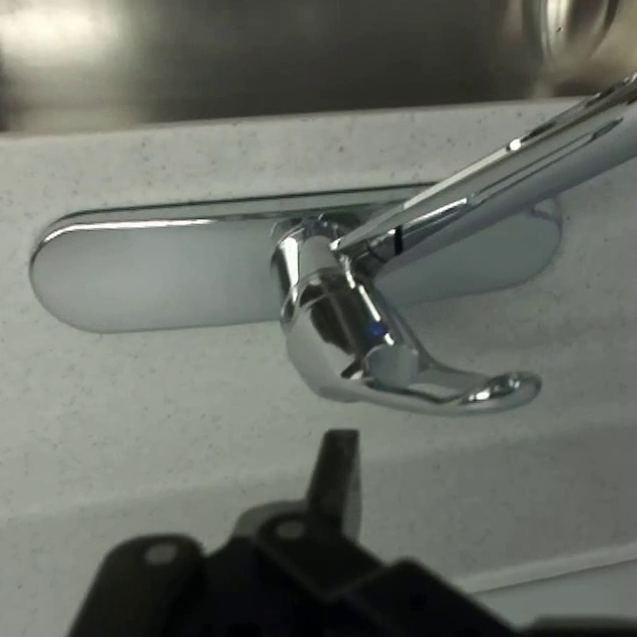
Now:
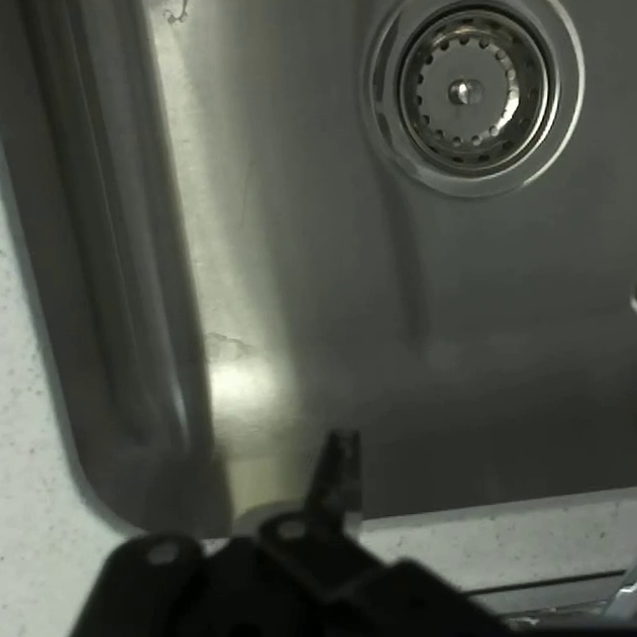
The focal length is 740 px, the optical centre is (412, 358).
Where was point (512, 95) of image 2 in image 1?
out of view
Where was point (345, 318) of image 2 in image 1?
out of view
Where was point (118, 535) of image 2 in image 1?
out of view
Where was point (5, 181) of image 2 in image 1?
out of view
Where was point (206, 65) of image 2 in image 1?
out of view
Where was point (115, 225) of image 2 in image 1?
out of view
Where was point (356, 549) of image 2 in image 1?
on the gripper
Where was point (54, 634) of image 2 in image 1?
out of view
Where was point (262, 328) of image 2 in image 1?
out of view
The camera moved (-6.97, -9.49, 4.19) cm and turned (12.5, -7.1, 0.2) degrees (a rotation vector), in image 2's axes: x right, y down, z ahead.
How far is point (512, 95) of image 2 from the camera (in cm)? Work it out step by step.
Match in image 1: out of view, so can't triangulate
Depth by eye: about 41.2 cm
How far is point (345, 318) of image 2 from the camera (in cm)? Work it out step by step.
Match in image 1: out of view, so can't triangulate
Depth by eye: about 43.0 cm
